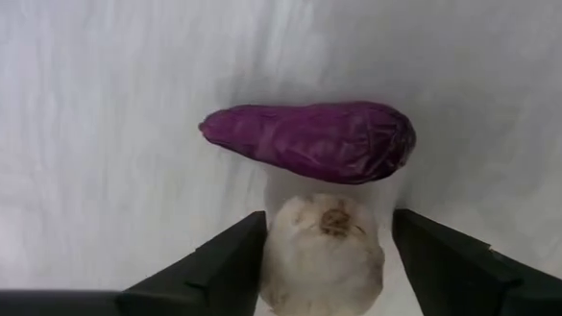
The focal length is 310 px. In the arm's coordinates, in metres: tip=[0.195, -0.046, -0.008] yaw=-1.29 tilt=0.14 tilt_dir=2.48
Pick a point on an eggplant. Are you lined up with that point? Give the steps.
Eggplant: at (310, 141)
Spot straight below the gripper: (332, 230)
Error right in the picture ≈ -0.007 m
Error up in the picture ≈ 0.038 m
Picture right, in the arm's axes = (cos(yaw), sin(yaw)) = (cos(-1.29), sin(-1.29)) = (0.277, -0.961)
Picture up, in the arm's axes = (-sin(yaw), cos(yaw)) = (0.961, 0.277)
Move = error right · picture right + error up · picture up = -0.007 · (0.277, -0.961) + 0.038 · (0.961, 0.277) = (0.035, 0.017) m
New position = tip + move = (0.195, -0.046) + (0.035, 0.017) = (0.230, -0.029) m
Distance to move = √(0.035² + 0.017²) = 0.039 m
Lined up (within 0.02 m)? 0.039 ≥ 0.02, so no
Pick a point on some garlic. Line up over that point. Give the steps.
Garlic: at (323, 254)
Spot straight below the gripper: (332, 230)
Error right in the picture ≈ -0.002 m
Error up in the picture ≈ 0.011 m (measured parallel to the ground, though from here the point appears below the landing spot)
Picture right, in the arm's axes = (cos(yaw), sin(yaw)) = (cos(-1.29), sin(-1.29)) = (0.277, -0.961)
Picture up, in the arm's axes = (-sin(yaw), cos(yaw)) = (0.961, 0.277)
Move = error right · picture right + error up · picture up = -0.002 · (0.277, -0.961) + 0.011 · (0.961, 0.277) = (0.010, 0.005) m
New position = tip + move = (0.195, -0.046) + (0.010, 0.005) = (0.205, -0.041) m
Distance to move = √(0.010² + 0.005²) = 0.011 m
Lined up to begin with (within 0.02 m)? 0.011 < 0.02, so yes
